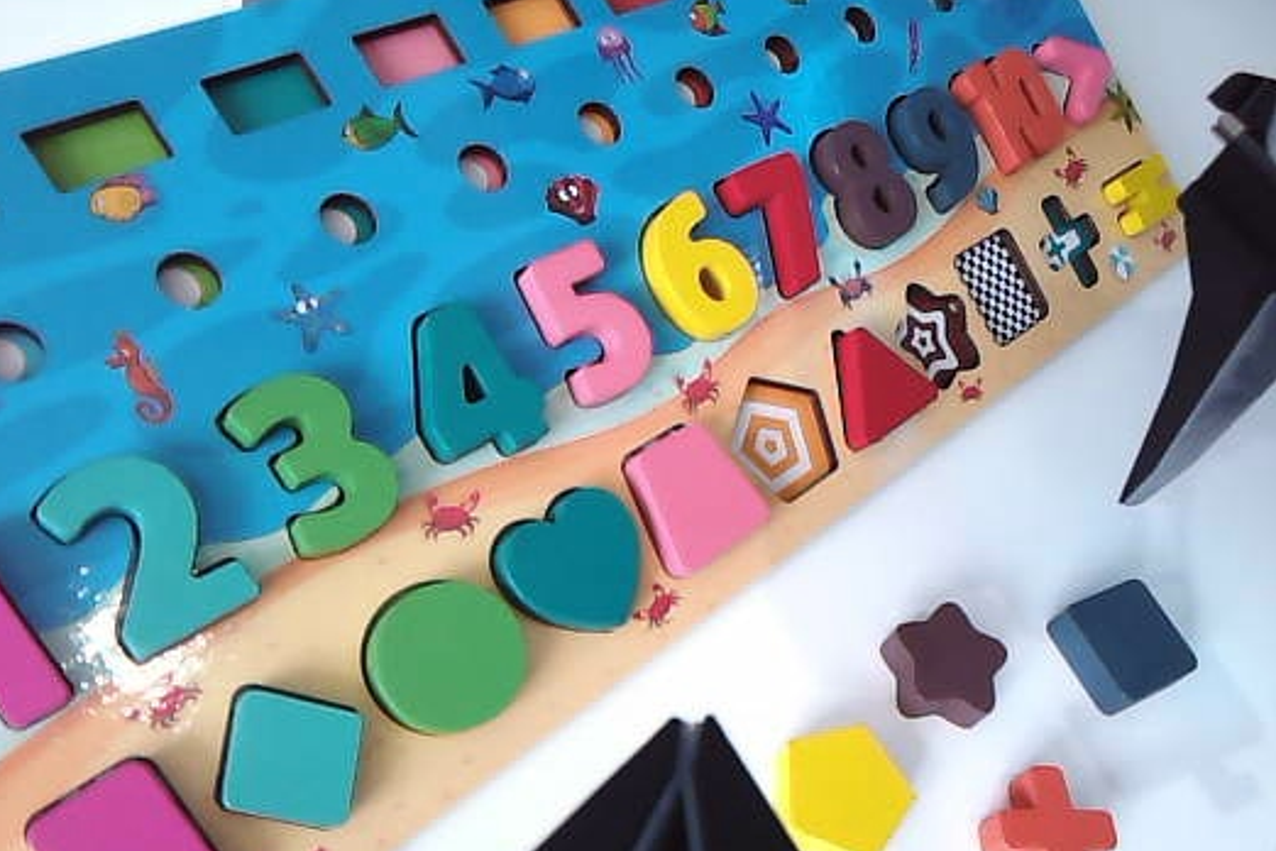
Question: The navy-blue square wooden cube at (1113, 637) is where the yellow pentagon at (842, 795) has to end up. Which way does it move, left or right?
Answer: Right.

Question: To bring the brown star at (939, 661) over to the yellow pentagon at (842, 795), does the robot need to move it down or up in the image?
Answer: Down.

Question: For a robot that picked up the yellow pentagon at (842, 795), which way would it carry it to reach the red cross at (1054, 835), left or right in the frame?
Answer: Right.

